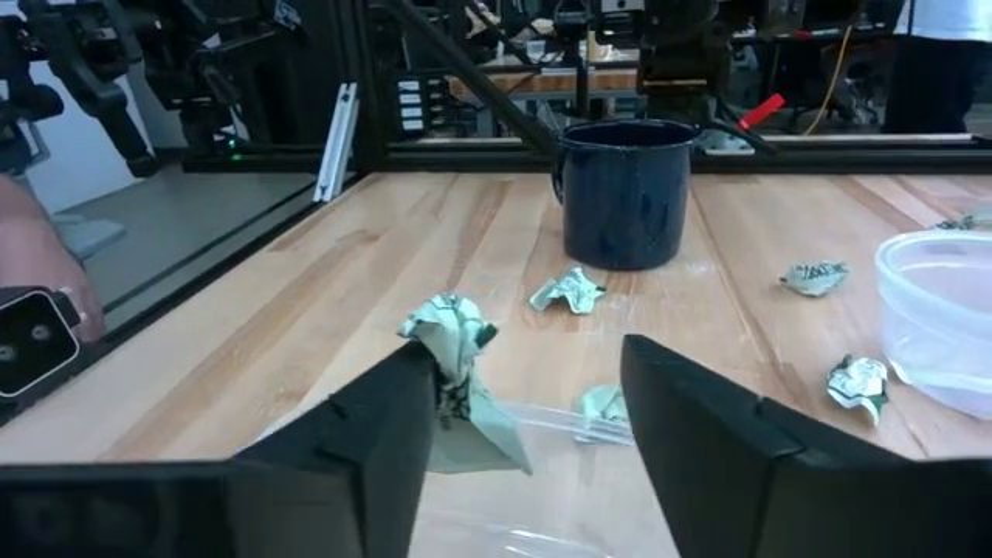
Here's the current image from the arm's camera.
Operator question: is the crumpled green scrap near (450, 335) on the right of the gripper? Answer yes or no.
no
